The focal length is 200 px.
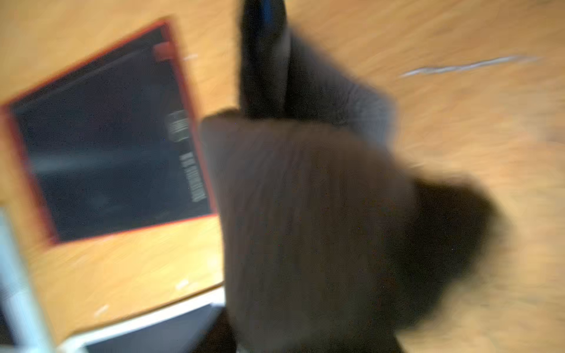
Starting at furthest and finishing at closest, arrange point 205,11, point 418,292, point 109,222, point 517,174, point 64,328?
point 64,328
point 109,222
point 205,11
point 517,174
point 418,292

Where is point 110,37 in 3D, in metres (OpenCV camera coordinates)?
(-0.139, -0.104, 0.160)

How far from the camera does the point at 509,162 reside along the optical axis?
0.383 feet

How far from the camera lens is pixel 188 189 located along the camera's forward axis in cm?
16.5

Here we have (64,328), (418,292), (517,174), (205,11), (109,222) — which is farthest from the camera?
(64,328)

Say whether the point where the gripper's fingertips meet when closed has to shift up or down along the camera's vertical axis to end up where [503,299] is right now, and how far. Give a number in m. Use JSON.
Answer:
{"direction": "down", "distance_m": 0.025}

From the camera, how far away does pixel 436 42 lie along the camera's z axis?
0.381ft

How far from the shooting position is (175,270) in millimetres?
183

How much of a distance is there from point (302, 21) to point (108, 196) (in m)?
0.22

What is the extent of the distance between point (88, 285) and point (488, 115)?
14.69 inches

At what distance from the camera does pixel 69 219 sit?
7.90 inches

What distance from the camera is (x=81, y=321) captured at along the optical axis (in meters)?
0.23

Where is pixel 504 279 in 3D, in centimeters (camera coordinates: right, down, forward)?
(14.1, 6.2, 12.6)

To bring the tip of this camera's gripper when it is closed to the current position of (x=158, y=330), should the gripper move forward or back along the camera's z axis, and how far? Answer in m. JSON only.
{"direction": "back", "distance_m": 0.024}

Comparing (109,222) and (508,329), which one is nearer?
(508,329)

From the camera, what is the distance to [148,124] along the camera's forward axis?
163mm

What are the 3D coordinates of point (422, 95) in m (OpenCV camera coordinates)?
(0.086, -0.046, 0.121)

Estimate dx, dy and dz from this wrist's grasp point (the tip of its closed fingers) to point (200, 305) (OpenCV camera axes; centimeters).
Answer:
(-7.5, 5.9, 8.4)

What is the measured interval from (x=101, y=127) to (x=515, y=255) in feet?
1.05

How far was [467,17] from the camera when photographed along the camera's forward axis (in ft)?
0.36

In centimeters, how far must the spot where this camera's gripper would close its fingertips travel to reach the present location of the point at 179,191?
11.9

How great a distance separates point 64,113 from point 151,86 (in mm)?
99

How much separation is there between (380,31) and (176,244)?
217 mm

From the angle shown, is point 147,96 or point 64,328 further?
point 64,328

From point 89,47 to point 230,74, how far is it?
0.13 meters

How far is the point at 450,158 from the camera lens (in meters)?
0.12

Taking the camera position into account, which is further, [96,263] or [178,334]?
[96,263]
